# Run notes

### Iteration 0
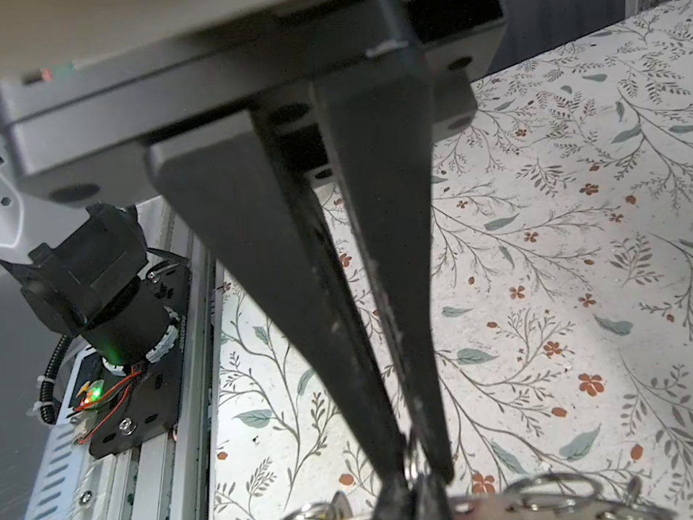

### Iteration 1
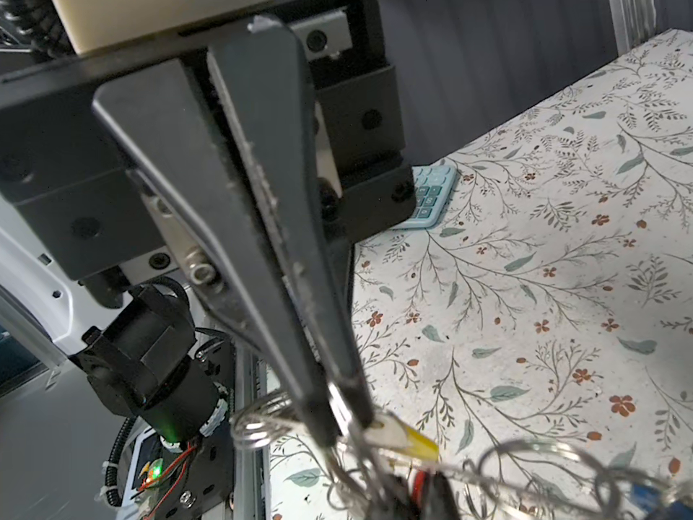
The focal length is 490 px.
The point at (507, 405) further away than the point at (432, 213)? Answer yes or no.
No

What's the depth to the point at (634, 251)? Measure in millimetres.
403 mm

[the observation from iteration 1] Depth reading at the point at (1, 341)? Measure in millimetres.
825 mm

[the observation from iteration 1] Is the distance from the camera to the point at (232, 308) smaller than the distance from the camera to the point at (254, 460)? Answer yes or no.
Yes

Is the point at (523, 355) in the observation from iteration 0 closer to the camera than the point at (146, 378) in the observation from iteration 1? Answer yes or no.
Yes

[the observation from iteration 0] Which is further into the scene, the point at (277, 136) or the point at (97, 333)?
The point at (97, 333)

